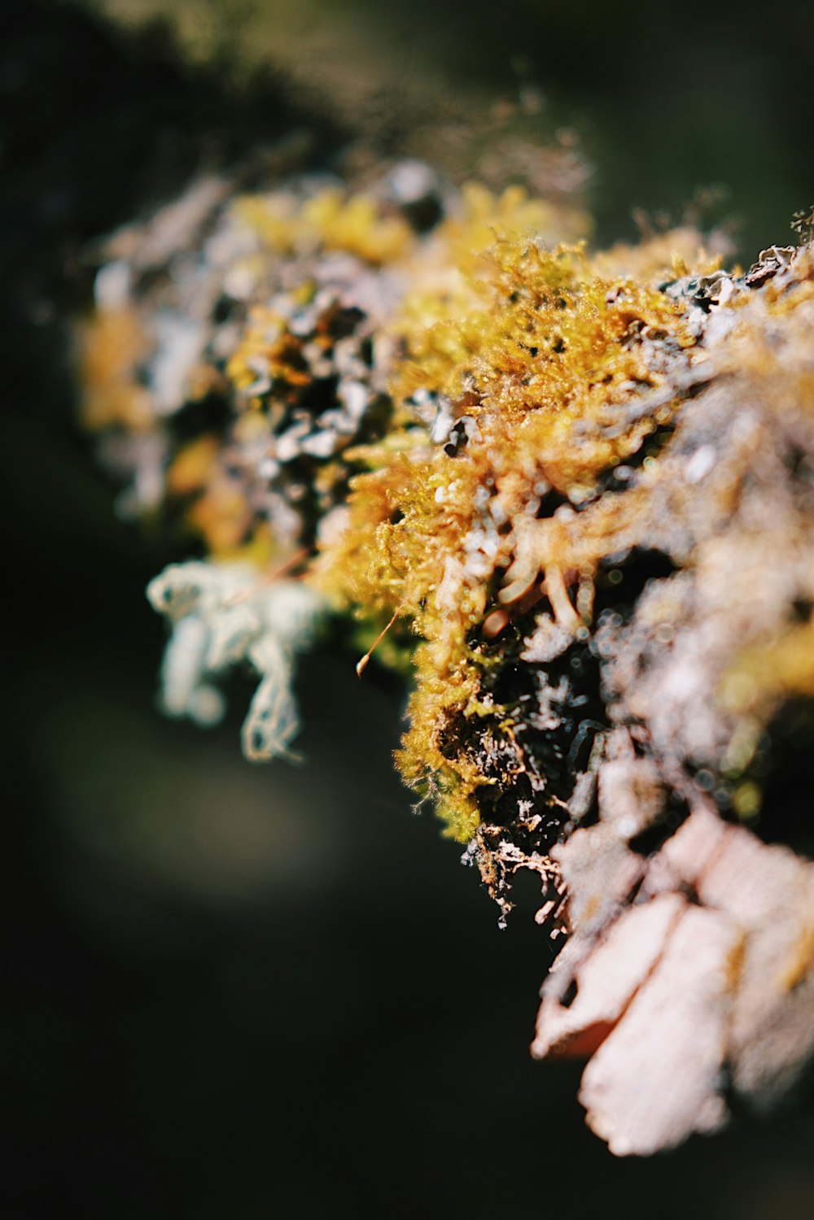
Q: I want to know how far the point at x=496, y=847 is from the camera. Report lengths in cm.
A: 6.7 cm
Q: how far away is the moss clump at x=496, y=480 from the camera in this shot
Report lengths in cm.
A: 6.3 cm
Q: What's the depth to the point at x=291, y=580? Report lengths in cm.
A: 8.9 cm
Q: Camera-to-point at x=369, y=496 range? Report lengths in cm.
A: 7.4 cm
